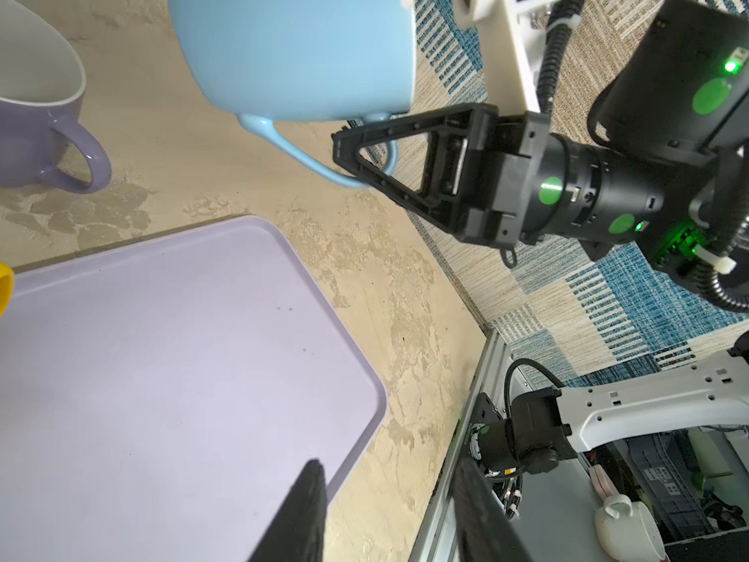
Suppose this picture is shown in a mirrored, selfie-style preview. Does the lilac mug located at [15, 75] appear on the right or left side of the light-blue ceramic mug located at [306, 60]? right
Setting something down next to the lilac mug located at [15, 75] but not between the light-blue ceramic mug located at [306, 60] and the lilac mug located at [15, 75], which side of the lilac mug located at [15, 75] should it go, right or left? left
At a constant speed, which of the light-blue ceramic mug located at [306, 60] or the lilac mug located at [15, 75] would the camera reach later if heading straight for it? the lilac mug
